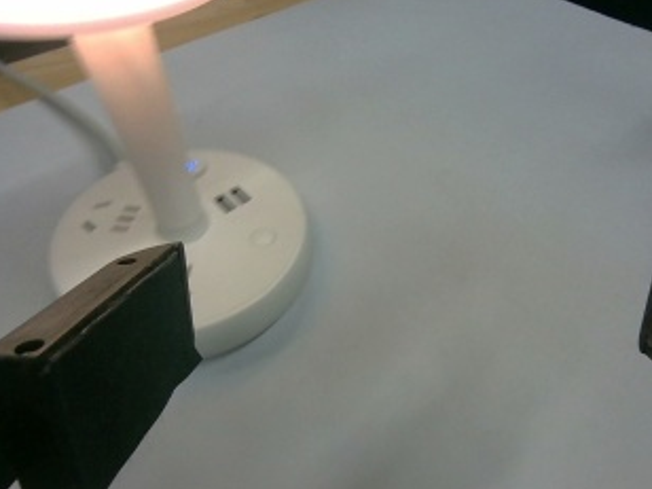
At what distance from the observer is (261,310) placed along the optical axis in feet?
0.672

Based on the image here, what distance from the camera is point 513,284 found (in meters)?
0.237

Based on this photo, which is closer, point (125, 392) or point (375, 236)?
point (125, 392)

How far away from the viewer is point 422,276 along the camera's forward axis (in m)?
0.241

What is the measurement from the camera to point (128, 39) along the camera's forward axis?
14.8 centimetres

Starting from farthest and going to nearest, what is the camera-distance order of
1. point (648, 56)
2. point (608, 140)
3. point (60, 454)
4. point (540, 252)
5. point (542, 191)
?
point (648, 56), point (608, 140), point (542, 191), point (540, 252), point (60, 454)

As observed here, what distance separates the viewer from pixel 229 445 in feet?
0.621

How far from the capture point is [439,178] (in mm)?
291

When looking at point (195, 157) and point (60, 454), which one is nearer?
point (60, 454)

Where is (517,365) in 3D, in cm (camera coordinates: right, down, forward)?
(9.0, 5.7, 20.8)

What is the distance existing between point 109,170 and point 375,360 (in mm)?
202

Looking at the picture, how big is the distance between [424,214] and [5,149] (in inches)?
10.46

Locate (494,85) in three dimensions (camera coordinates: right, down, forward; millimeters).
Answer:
(138, -130, 363)

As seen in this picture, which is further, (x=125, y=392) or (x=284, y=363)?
(x=284, y=363)

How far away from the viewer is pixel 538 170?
11.66 inches

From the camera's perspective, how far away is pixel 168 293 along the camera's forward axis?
0.272 feet

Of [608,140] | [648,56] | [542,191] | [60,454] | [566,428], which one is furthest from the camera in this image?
[648,56]

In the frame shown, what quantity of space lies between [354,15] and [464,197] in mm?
255

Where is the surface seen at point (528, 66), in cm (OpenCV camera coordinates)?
(17.6, -15.5, 38.4)

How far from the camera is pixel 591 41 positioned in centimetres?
41.6

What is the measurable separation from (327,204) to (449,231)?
0.074 m

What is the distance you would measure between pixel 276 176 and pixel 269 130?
8.6 centimetres

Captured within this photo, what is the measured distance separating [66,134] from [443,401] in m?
0.288
